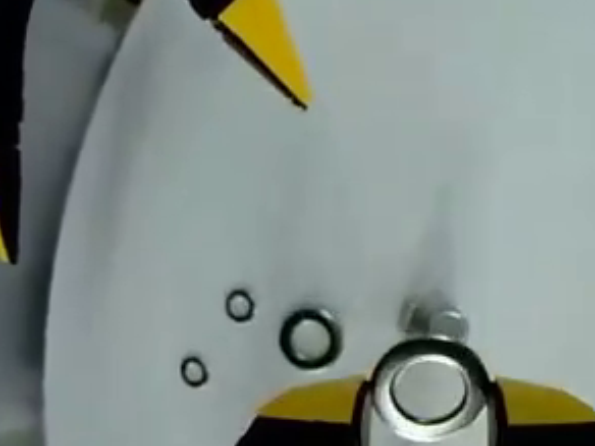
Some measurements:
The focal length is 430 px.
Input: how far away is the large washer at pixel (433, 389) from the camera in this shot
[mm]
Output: roughly 221 mm
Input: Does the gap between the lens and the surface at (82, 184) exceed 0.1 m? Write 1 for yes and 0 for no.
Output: 1
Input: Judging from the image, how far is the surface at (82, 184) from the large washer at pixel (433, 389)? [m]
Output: roughly 0.260 m
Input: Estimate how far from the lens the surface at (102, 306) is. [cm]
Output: roughly 26.2 cm
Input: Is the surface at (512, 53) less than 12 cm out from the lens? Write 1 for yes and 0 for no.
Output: 0
